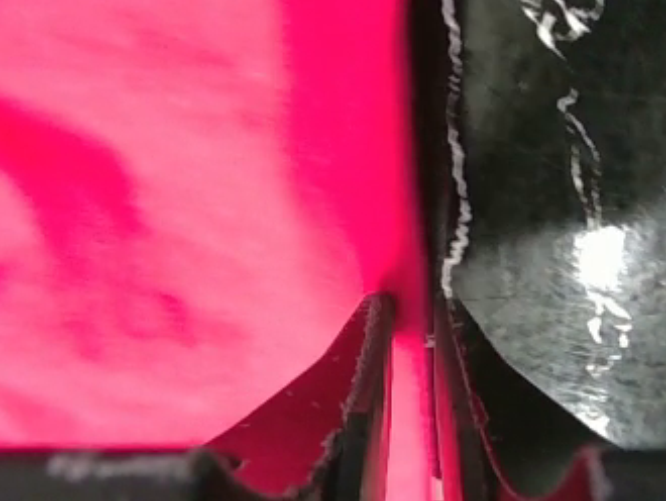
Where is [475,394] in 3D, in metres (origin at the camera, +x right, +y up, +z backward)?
(0.017, -0.017, -0.095)

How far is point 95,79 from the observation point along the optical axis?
0.146m

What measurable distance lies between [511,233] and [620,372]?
0.130 feet

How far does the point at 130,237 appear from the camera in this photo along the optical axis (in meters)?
0.164

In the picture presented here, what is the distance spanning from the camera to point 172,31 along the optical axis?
136 millimetres

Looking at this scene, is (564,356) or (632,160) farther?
(564,356)

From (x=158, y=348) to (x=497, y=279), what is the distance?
0.249ft

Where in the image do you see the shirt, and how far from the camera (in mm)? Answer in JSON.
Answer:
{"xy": [71, 124], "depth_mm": 152}

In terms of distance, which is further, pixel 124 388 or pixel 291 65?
pixel 124 388

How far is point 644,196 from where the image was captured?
13.9 cm

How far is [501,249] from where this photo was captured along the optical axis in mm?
155

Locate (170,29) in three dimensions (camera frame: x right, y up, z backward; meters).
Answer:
(-0.027, 0.038, -0.136)

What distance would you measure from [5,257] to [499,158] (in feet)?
0.339

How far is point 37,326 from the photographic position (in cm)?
18.0

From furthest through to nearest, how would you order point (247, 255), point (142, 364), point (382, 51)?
point (142, 364), point (247, 255), point (382, 51)

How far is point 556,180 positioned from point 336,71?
45 millimetres

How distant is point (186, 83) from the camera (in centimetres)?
14.1

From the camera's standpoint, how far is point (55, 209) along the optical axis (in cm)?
16.2
